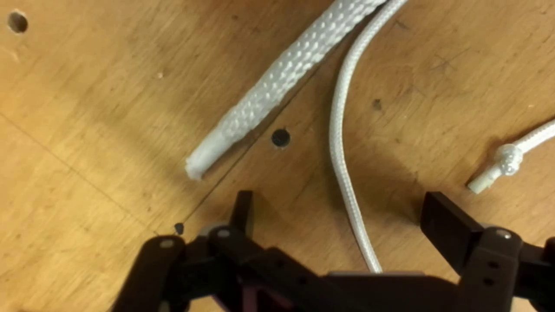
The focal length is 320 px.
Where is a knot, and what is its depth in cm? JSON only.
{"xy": [509, 154], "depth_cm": 14.9}
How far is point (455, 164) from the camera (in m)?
0.160
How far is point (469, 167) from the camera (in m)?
0.160
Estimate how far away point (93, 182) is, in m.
0.161
